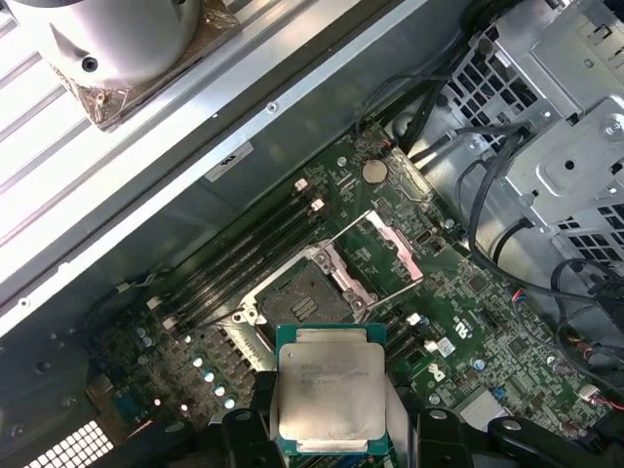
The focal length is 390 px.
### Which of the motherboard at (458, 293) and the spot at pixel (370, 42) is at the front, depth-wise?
the spot at pixel (370, 42)

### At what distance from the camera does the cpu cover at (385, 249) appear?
31.4 cm

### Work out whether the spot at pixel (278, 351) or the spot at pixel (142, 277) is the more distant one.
the spot at pixel (142, 277)

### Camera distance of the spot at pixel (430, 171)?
33.1 cm

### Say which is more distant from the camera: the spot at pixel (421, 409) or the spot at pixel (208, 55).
the spot at pixel (208, 55)

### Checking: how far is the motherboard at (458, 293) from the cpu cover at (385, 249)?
6.9 cm

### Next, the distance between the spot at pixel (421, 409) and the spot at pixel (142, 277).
23.5 cm

